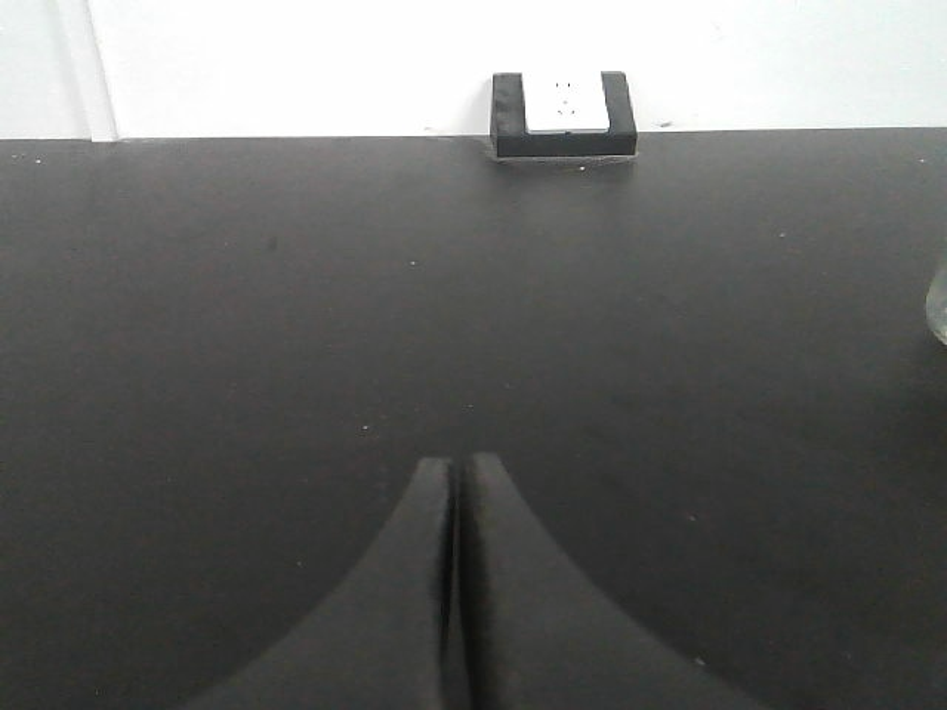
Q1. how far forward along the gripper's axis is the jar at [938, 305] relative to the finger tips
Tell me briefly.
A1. 29.3 centimetres in the pointing direction.

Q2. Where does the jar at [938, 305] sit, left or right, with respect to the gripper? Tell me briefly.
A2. Pretty sure it's right.

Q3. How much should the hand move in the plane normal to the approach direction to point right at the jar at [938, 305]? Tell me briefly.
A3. Move 28.7 centimetres to the right and 7.6 centimetres down.

